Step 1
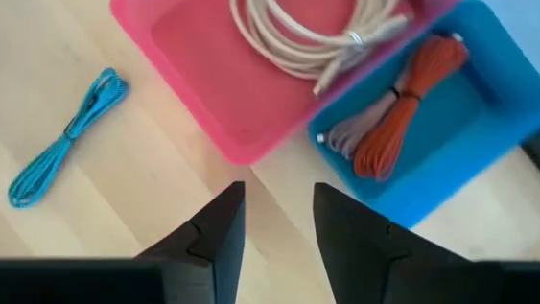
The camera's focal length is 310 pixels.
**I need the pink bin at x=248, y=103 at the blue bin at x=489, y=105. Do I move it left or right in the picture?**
Right.

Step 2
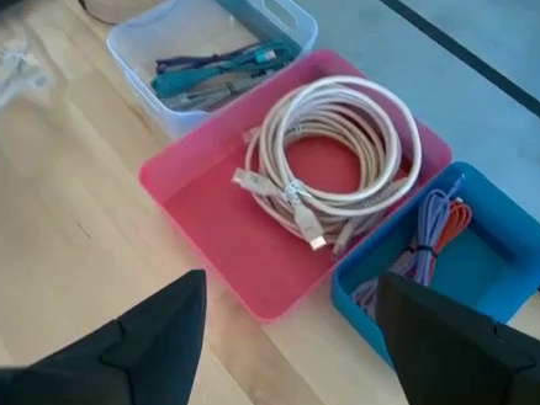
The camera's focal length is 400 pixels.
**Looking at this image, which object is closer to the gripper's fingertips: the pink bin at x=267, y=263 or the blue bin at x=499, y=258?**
The pink bin.

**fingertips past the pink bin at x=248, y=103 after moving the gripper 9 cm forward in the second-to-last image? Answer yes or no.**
No.

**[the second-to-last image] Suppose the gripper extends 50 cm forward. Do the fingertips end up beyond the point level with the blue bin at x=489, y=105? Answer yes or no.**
Yes.

